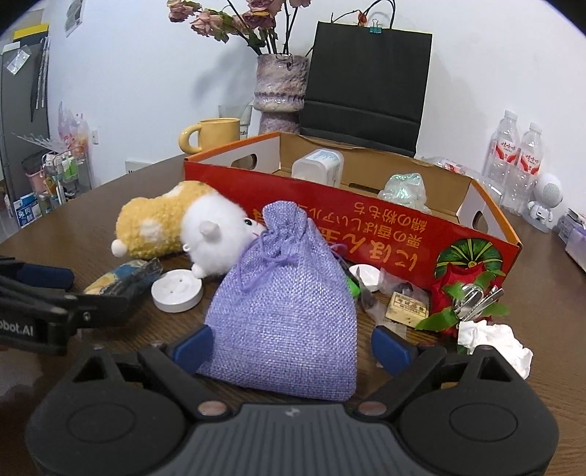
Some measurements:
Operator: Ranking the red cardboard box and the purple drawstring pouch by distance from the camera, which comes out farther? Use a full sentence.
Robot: Of the red cardboard box and the purple drawstring pouch, the one with the larger depth is the red cardboard box.
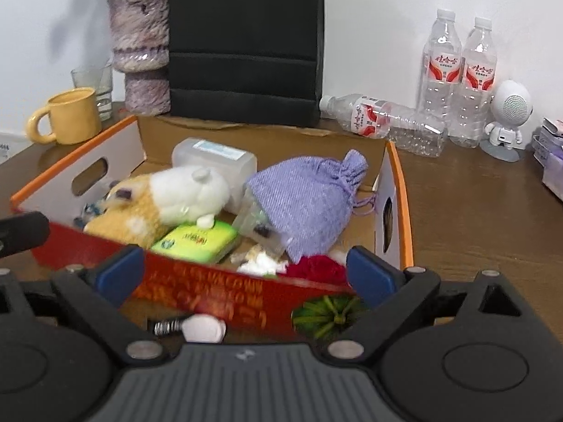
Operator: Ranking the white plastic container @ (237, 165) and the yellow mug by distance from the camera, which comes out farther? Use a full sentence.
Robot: Of the white plastic container @ (237, 165) and the yellow mug, the one with the larger depth is the yellow mug.
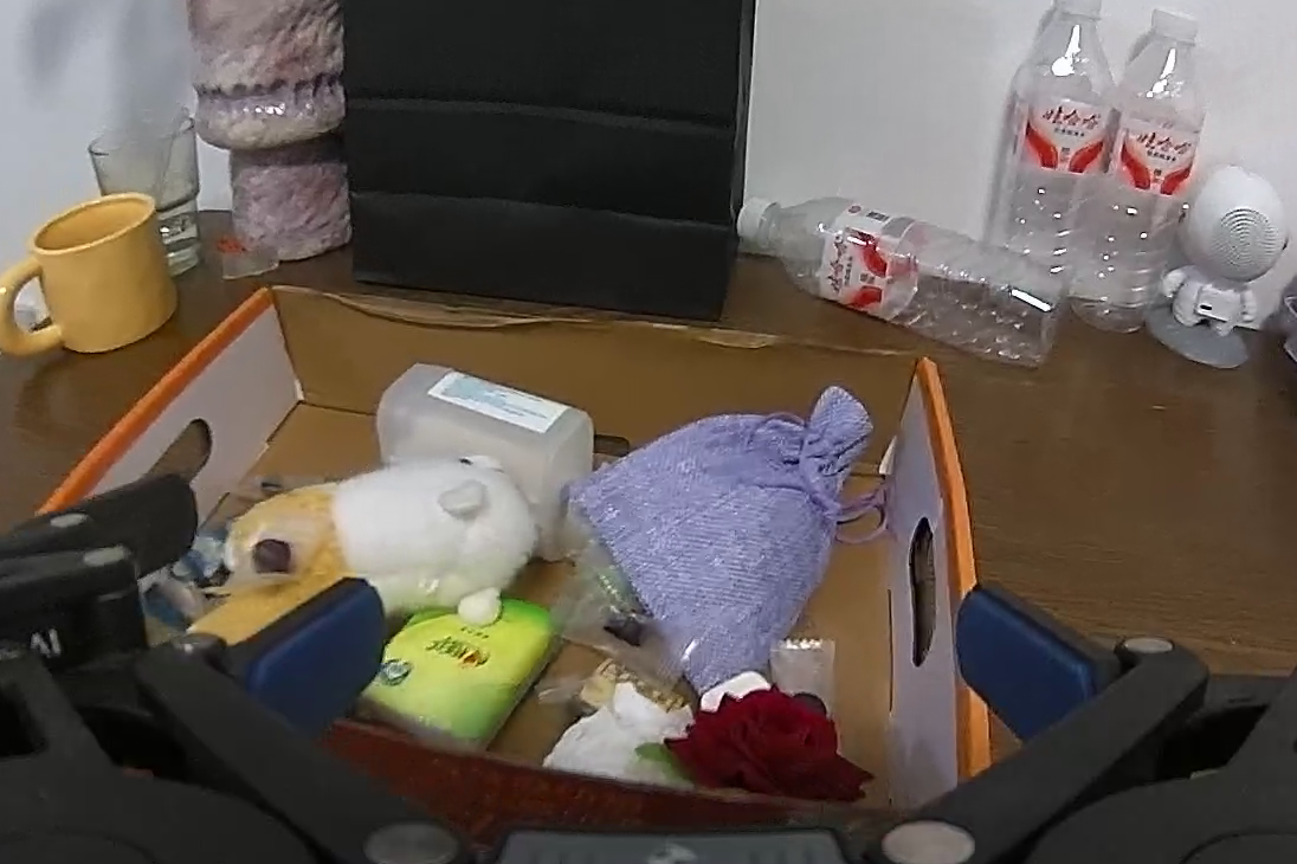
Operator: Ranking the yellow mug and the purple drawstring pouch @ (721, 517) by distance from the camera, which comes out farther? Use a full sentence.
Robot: Of the yellow mug and the purple drawstring pouch @ (721, 517), the one with the larger depth is the yellow mug.
